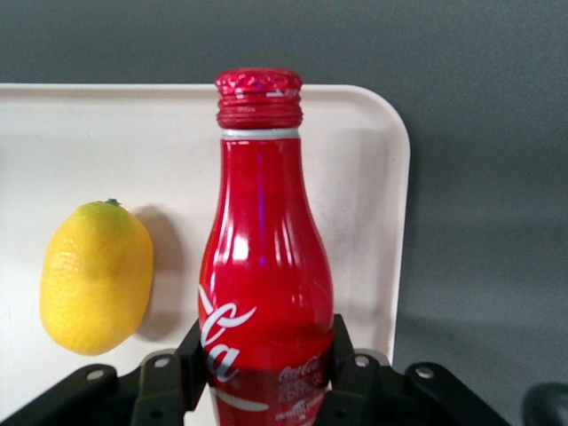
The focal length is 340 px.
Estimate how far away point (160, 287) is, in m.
0.213
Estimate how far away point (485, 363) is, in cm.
18.4
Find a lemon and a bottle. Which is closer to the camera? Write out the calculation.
Lemon: pixel (98, 272), depth ≈ 16.4 cm
Bottle: pixel (264, 280), depth ≈ 11.4 cm
Compare the depths: 11.4 < 16.4
Answer: bottle
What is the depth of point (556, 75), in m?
0.176
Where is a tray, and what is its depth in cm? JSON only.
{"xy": [138, 145], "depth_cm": 21.4}
